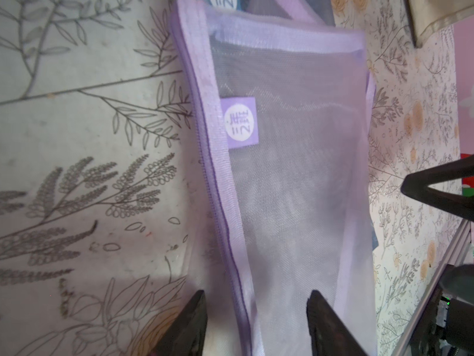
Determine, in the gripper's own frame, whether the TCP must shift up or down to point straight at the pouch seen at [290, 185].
Shift up.
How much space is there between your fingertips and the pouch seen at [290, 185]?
That's about 5.7 centimeters.
